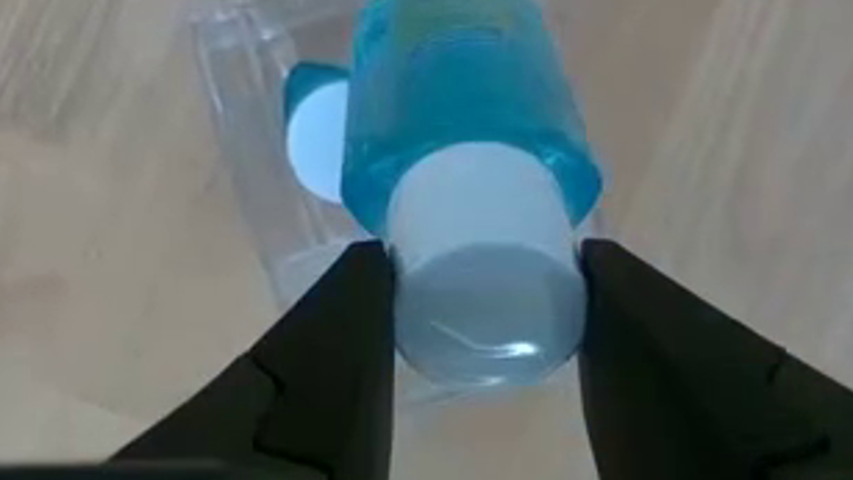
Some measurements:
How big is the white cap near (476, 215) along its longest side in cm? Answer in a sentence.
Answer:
The actual length of the white cap near (476, 215) is close to 2.7 centimetres.
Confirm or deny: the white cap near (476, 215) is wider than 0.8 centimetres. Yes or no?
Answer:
yes
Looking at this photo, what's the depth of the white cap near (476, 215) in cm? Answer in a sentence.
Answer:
The camera is separated from the white cap near (476, 215) by 9.7 centimetres.
